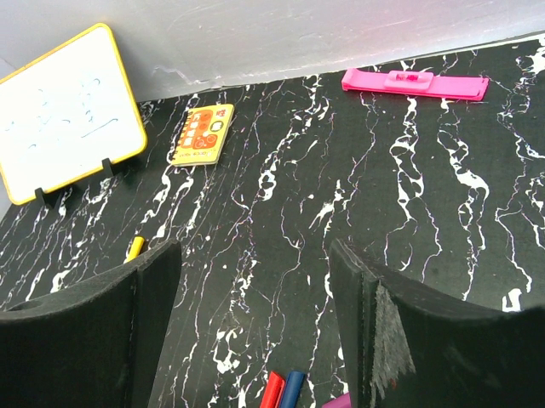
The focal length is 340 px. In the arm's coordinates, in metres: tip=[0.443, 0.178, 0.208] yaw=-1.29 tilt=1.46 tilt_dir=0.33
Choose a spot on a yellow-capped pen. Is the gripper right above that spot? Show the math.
Yellow-capped pen: pixel (139, 241)
Spot straight below the gripper: (351, 329)
Gap right in the picture ~ -0.262 m
Gap up in the picture ~ 0.136 m
Picture right, in the arm's axes = (cos(yaw), sin(yaw)) = (cos(-1.29), sin(-1.29)) = (0.277, -0.961)
Picture up, in the arm's axes = (-sin(yaw), cos(yaw)) = (0.961, 0.277)
Move = gap right * picture right + gap up * picture up = -0.262 * (0.277, -0.961) + 0.136 * (0.961, 0.277) = (0.058, 0.289) m
New position = tip + move = (0.443, 0.178) + (0.058, 0.289) = (0.501, 0.467) m
Distance to move = sqrt(0.058**2 + 0.289**2) = 0.295 m
Lined up (within 0.02 m)? 0.295 >= 0.02, so no
